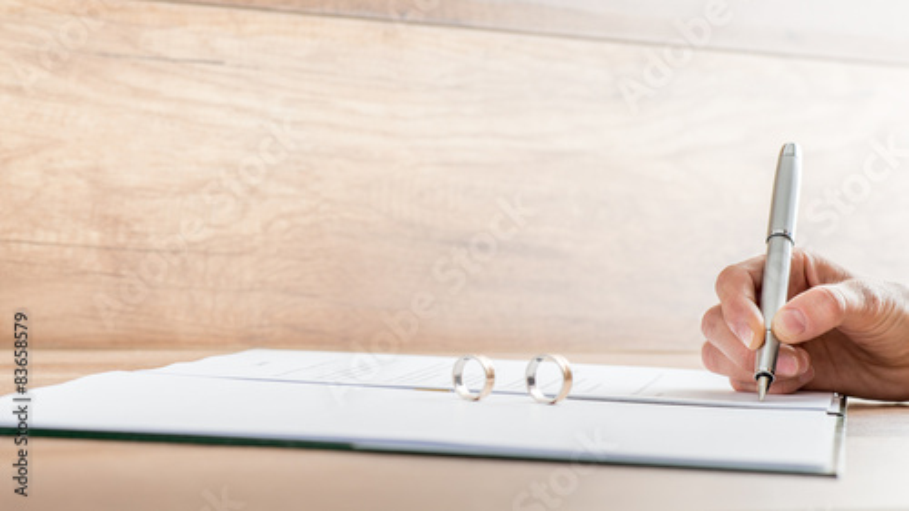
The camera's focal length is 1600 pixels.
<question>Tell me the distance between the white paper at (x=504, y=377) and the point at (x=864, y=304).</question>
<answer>0.162 m</answer>
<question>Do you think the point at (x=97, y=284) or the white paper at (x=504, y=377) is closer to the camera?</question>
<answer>the white paper at (x=504, y=377)</answer>
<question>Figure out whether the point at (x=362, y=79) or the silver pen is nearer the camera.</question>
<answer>the silver pen</answer>
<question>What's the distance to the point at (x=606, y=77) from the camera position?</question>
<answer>0.986 m</answer>
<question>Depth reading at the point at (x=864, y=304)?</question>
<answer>0.695 m</answer>
